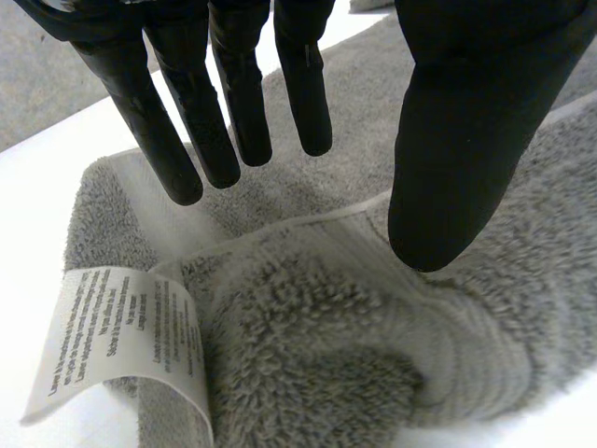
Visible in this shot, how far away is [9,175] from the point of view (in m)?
0.455

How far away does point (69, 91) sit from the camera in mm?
542

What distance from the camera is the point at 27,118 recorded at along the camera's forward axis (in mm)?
529

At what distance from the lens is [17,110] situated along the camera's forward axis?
0.519 m

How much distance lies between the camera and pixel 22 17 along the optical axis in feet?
1.577

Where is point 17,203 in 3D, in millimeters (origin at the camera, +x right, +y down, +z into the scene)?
(-309, -25, 397)

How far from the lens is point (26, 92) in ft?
1.694

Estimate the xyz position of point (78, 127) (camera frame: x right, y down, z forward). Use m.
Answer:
(-0.309, -0.140, 0.508)

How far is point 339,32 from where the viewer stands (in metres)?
0.508

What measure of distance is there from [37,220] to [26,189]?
0.081 m

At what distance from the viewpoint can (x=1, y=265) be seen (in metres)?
0.330

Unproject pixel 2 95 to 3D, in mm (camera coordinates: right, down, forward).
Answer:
(-412, -182, 504)

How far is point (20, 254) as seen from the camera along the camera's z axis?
1.105ft
